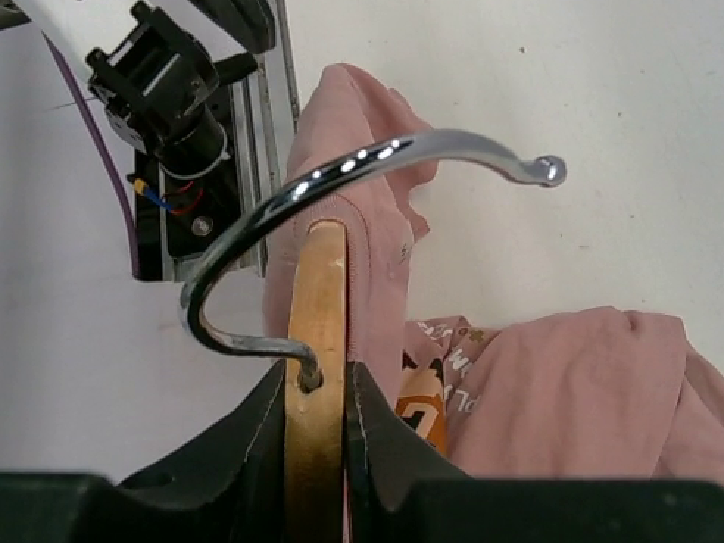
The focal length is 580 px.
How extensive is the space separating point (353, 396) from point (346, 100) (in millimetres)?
180

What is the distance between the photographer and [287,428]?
106 millimetres

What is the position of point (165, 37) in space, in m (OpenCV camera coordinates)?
(-0.137, -0.162, 0.405)

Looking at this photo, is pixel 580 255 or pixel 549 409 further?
pixel 580 255

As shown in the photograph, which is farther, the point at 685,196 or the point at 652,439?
the point at 685,196

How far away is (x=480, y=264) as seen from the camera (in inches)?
17.89

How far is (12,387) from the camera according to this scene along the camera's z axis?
1.581 feet

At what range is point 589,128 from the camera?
48.7cm

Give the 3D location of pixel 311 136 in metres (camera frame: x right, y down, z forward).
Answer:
(-0.021, -0.055, 0.241)

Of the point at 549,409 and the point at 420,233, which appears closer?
the point at 549,409

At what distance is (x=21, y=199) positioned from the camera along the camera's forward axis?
0.56 m

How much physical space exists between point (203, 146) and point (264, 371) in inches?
7.61

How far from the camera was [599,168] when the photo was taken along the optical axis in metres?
0.47

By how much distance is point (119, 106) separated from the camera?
16.21 inches

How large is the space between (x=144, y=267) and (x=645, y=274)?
1.339 ft

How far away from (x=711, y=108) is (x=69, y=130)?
0.59 meters

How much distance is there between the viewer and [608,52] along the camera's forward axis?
51.4cm

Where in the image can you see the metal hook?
(320,189)
